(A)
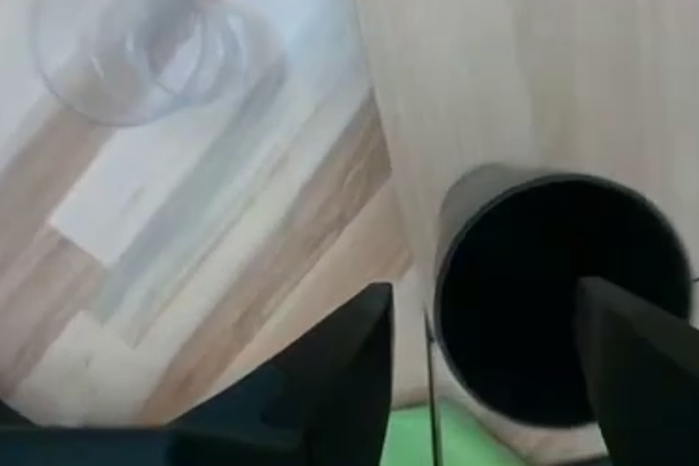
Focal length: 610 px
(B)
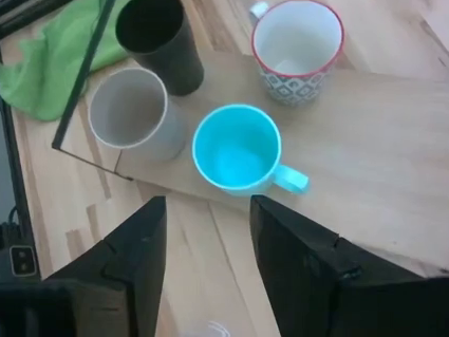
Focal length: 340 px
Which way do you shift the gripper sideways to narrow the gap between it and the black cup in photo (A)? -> right
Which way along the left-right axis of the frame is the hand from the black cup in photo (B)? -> right
